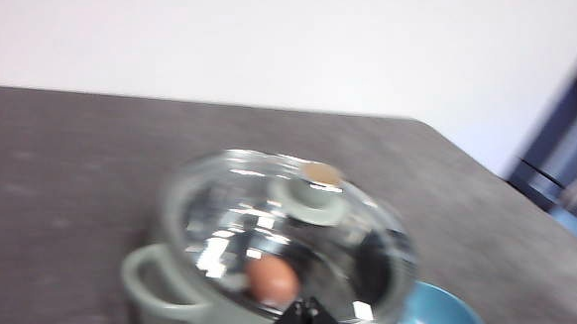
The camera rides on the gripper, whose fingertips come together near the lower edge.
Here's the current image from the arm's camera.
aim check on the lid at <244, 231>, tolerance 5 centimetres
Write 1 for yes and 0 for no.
0
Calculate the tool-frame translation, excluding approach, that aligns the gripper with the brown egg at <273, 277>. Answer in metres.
0.031 metres left, then 0.127 metres down
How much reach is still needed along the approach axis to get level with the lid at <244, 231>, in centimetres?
34.7 centimetres
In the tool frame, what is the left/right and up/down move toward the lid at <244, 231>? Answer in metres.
0.068 metres left, then 0.112 metres down
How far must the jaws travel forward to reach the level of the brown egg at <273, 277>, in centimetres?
26.5 centimetres
